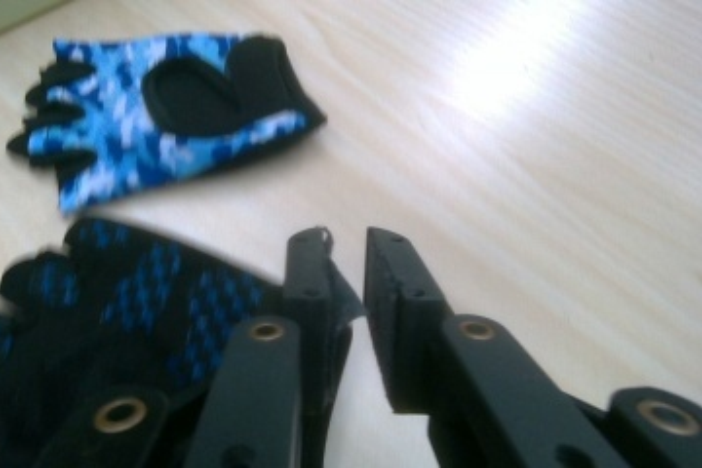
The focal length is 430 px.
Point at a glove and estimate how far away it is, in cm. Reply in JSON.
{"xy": [158, 106], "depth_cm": 18.0}
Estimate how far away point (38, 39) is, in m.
0.20
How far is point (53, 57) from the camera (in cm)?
20.0
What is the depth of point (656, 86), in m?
0.25
